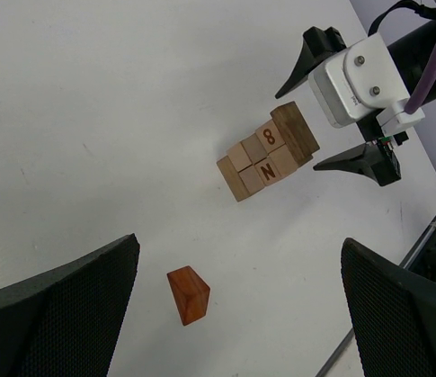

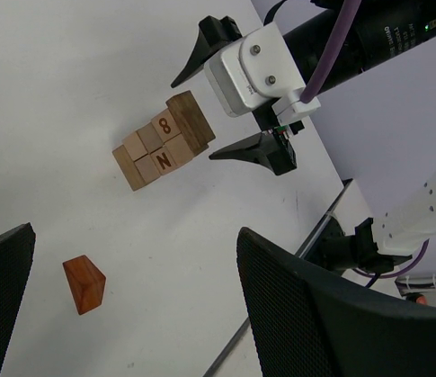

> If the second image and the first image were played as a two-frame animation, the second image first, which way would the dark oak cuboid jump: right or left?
right
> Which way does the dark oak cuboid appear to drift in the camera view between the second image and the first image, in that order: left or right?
right
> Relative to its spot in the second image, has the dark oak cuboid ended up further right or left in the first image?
right
